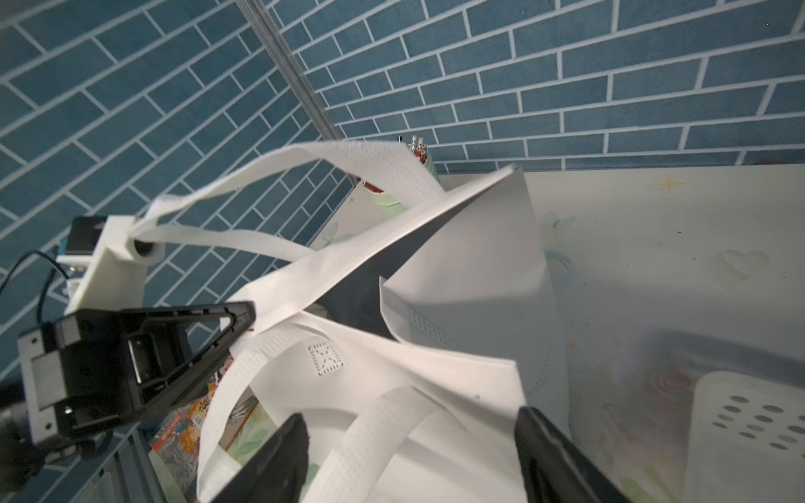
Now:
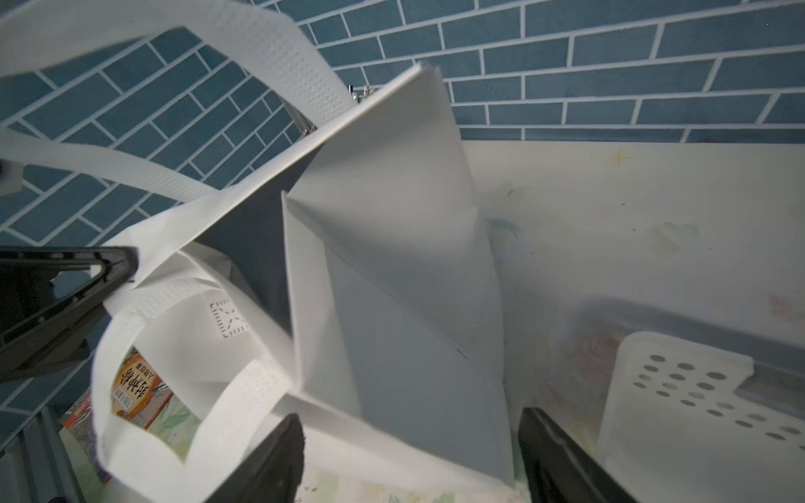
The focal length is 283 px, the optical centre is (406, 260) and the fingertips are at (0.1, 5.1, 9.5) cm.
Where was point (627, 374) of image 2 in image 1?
[706, 414]
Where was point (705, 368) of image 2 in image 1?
[796, 411]
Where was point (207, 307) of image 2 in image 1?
[306, 349]
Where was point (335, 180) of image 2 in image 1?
[424, 262]
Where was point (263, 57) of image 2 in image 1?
[379, 171]
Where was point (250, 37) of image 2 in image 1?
[373, 161]
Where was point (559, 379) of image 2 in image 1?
[628, 416]
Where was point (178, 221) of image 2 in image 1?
[289, 281]
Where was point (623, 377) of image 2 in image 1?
[702, 418]
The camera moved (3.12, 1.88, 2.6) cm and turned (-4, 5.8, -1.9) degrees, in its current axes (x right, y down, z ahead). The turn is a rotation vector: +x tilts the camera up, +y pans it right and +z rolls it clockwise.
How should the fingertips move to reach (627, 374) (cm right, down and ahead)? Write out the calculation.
Same point in image 1: (706, 414)
Lens distortion: small, but non-square pixels can throw off triangulation
Depth by eye ≈ 21.6 cm
Right of the camera ≈ 17.0 cm
Down from the camera ≈ 8.1 cm
From the fingertips = (right, down, depth) − fingertips = (17.0, 8.1, 21.6) − (0.1, 5.1, 9.5) = (16.9, 3.0, 12.1) cm
Would the fingertips close on that exact spot? no
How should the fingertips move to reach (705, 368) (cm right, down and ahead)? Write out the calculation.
Same point in image 1: (796, 411)
Lens distortion: small, but non-square pixels can throw off triangulation
Depth by eye ≈ 18.5 cm
Right of the camera ≈ 19.7 cm
Down from the camera ≈ 6.6 cm
From the fingertips = (right, down, depth) − fingertips = (19.7, 6.6, 18.5) − (0.1, 5.1, 9.5) = (19.6, 1.5, 9.0) cm
Would the fingertips close on that exact spot? no
